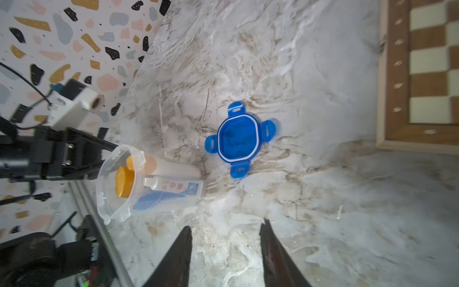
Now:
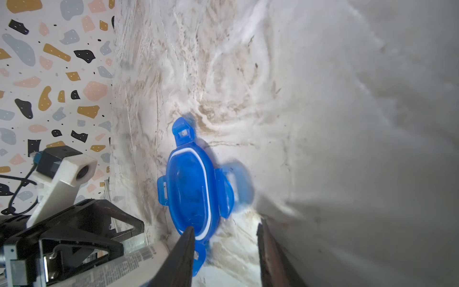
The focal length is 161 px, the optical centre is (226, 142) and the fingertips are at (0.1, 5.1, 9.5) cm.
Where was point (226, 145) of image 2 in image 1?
[267, 113]
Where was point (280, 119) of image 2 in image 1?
[296, 101]
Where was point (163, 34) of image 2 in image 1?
[222, 61]
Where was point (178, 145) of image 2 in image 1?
[231, 115]
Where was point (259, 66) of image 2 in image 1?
[288, 83]
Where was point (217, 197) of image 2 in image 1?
[261, 135]
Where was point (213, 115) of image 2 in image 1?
[260, 101]
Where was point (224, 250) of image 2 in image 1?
[261, 161]
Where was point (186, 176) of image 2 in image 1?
[233, 133]
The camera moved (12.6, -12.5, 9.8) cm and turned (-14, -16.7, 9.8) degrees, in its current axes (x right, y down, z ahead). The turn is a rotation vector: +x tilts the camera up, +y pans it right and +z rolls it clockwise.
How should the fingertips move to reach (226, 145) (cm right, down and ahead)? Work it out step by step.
Match in image 1: (267, 113)
Lens distortion: small
Corrected for the turn = (267, 113) rotated by (14, 16.7, -9.8) degrees = (318, 49)
Shift in y = 49 - 145 = -96 px
Pixels from centre = 49 - 142 = -93 px
Depth = (focal length * move down - pixels from centre * move ahead) / shift = (161 * (-12.5) - (-93) * 9.8) / (-96) = (-2012.5 - (-911.4)) / (-96) = -1101.1 / (-96) = 11.5 cm
Right of the camera = (x - centre x) * depth / focal length = (226 - 226) * 11.5 / 161 = 0.0 cm
Down from the camera = (y - centre y) * depth / focal length = (145 - 142) * 11.5 / 161 = 0.2 cm
From the fingertips = (right, down, depth) - fingertips = (0.0, 0.2, 11.5) - (0.1, 5.1, 9.5) = (-0.1, -4.9, 2.0) cm
Would closing now pinch that exact spot? no
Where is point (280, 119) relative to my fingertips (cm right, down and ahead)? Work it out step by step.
Match in image 1: (296, 101)
Lens distortion: small
Corrected for the turn = (296, 101) rotated by (14, 16.7, -9.8) degrees = (361, 20)
Shift in y = 20 - 119 = -99 px
Pixels from centre = 20 - 142 = -122 px
Depth = (focal length * move down - pixels from centre * move ahead) / shift = (161 * (-12.5) - (-122) * 9.8) / (-99) = (-2012.5 - (-1195.6)) / (-99) = -816.9 / (-99) = 8.3 cm
Right of the camera = (x - centre x) * depth / focal length = (280 - 226) * 8.3 / 161 = 2.8 cm
Down from the camera = (y - centre y) * depth / focal length = (119 - 142) * 8.3 / 161 = -1.2 cm
From the fingertips = (right, down, depth) - fingertips = (2.8, -1.2, 8.3) - (0.1, 5.1, 9.5) = (2.7, -6.3, -1.2) cm
Would closing now pinch that exact spot? no
